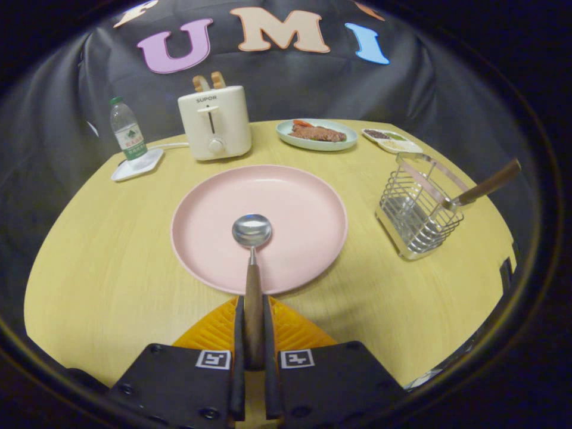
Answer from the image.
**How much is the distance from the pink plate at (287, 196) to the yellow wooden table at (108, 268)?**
~27.9 centimeters.

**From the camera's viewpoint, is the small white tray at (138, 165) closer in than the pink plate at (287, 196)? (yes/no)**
No.

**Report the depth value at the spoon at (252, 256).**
~18.1 centimeters.

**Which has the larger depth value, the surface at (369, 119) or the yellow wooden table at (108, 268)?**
The surface at (369, 119).

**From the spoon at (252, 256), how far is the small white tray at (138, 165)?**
~41.8 centimeters.

